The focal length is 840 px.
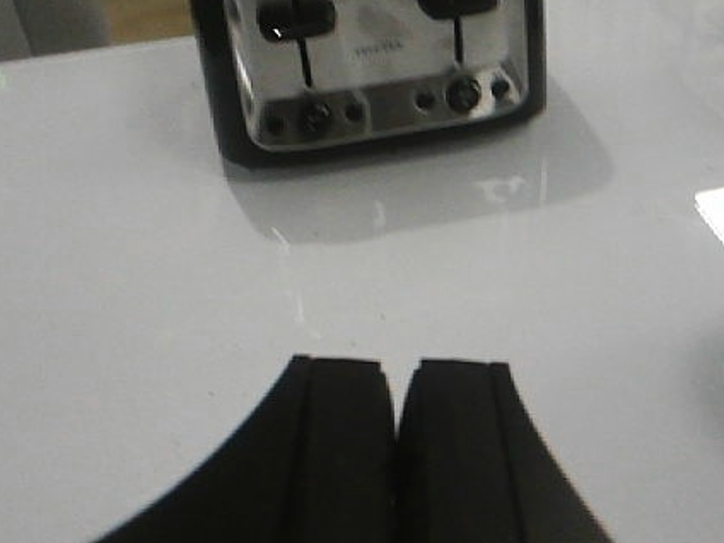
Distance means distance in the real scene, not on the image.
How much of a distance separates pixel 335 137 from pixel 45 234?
224 mm

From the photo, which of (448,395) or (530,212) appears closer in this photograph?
(448,395)

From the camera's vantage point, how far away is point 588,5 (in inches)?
33.68

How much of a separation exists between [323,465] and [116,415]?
41.1 centimetres

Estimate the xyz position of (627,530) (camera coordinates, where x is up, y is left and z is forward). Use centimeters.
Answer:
(-11.8, -12.1, 38.6)

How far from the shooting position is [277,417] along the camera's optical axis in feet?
0.328

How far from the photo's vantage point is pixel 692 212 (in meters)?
0.568

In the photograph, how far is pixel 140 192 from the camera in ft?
2.171

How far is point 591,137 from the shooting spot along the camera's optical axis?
0.657 meters

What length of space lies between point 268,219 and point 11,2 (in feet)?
3.663

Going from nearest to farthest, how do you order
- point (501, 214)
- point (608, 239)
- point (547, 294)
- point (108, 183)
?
point (547, 294) → point (608, 239) → point (501, 214) → point (108, 183)

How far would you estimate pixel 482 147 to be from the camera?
2.166 ft

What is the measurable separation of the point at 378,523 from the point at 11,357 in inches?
19.33

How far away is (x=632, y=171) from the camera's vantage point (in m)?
0.615

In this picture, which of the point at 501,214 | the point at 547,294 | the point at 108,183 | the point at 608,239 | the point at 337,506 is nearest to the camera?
the point at 337,506

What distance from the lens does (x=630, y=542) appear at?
381 mm

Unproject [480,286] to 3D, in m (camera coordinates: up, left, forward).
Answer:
(-0.009, -0.075, 0.530)

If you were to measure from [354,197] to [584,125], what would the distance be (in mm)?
203

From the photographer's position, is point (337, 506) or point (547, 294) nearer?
point (337, 506)

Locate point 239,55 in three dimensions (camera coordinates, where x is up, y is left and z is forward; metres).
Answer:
(0.151, 0.085, 0.585)

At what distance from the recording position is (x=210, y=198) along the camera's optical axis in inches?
25.36

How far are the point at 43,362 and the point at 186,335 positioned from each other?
0.278 ft

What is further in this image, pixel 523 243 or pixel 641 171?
pixel 641 171
